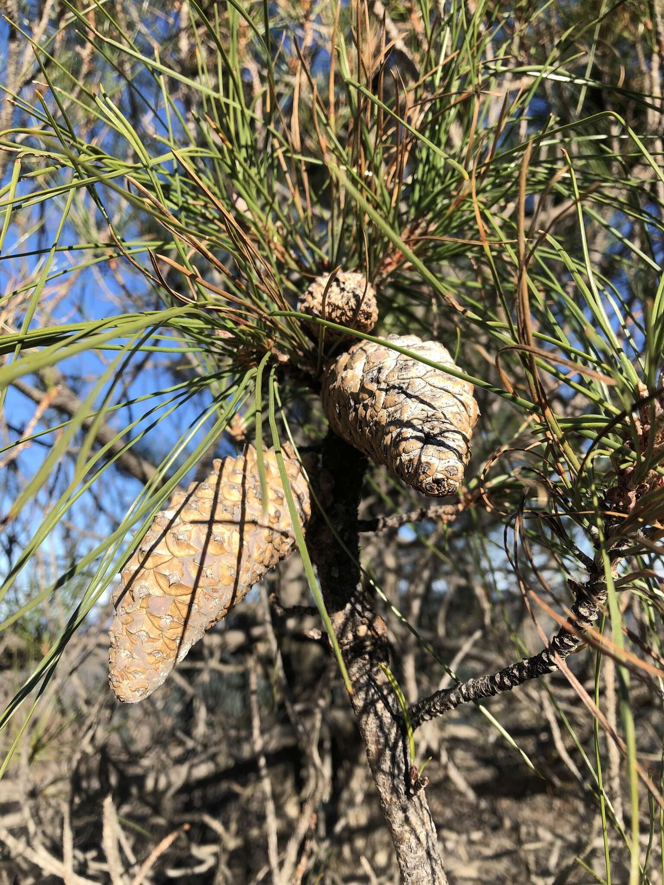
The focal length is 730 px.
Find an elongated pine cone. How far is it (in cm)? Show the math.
Position in the image: (199, 565)
Opposite edges: (111, 686), (286, 452)
Span in pixels = sqrt((286 - 111)**2 + (686 - 452)**2) = 292 px
Real span ~ 11.4 cm
Distance = focal length * real span / span in pixels = 730 * 11.4 / 292 = 28.5 cm
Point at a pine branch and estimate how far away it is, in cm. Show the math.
Position in the image: (526, 665)
Opposite edges: (413, 727), (620, 558)
Span in pixels = sqrt((620 - 413)**2 + (727 - 558)**2) = 267 px
Real span ~ 9.5 cm
Distance = focal length * real span / span in pixels = 730 * 9.5 / 267 = 26.0 cm
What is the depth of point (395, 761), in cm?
32.9
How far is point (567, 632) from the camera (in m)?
0.247
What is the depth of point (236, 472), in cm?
30.7
